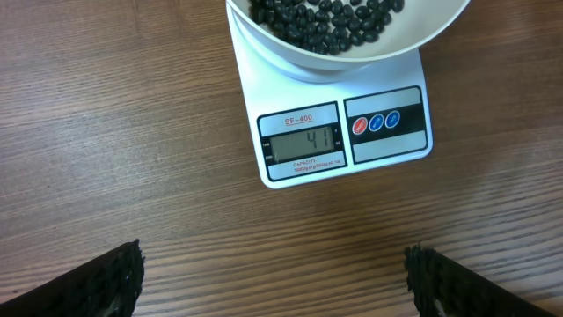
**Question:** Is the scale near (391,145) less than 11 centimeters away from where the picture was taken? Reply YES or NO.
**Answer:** NO.

